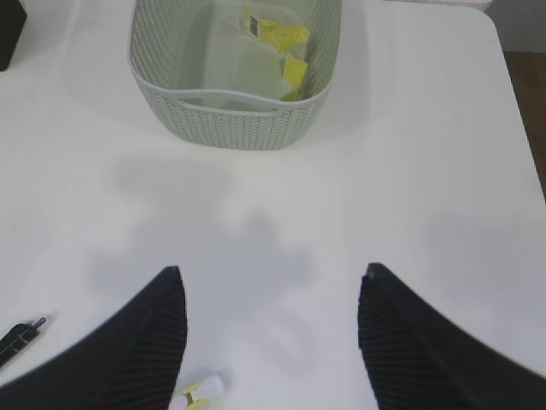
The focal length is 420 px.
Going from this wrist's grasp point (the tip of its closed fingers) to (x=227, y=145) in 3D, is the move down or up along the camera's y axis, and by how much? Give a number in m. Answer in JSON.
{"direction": "up", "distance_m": 0.062}

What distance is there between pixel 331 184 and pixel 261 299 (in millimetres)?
114

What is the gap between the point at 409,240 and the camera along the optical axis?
34.3 centimetres

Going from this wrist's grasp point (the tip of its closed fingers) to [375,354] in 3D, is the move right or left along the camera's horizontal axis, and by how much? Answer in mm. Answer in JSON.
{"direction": "right", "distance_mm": 27}

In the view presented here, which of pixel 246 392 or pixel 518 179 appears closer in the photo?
pixel 246 392

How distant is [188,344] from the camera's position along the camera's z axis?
30.0 centimetres

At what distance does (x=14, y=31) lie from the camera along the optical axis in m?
0.394

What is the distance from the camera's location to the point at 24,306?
304 mm

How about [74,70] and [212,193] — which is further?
[74,70]

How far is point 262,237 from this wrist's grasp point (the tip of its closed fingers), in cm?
21.6

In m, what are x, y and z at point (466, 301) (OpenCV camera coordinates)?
(0.148, 0.087, 0.326)

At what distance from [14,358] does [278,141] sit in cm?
24.4

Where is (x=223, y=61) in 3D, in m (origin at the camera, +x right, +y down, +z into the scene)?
(-0.049, -0.123, 0.407)

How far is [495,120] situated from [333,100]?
154 mm

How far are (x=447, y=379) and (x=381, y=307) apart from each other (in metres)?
0.032

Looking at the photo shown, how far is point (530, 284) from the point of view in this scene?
1.098 ft

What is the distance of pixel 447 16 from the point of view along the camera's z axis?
0.450m

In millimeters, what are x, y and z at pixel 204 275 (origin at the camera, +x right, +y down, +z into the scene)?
(-54, 67, 321)

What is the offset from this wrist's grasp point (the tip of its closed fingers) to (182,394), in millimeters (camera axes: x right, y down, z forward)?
(-59, 110, 156)

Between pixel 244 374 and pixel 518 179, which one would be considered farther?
pixel 518 179

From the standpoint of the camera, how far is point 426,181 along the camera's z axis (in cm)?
36.7

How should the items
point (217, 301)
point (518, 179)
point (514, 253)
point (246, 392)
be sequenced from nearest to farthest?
point (246, 392), point (217, 301), point (514, 253), point (518, 179)

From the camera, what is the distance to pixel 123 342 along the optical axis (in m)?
0.079

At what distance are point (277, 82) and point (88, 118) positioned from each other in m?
0.174

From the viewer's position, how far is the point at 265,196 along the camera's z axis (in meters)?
0.351

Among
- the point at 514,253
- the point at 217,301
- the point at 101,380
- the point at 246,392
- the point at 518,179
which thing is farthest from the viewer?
the point at 518,179
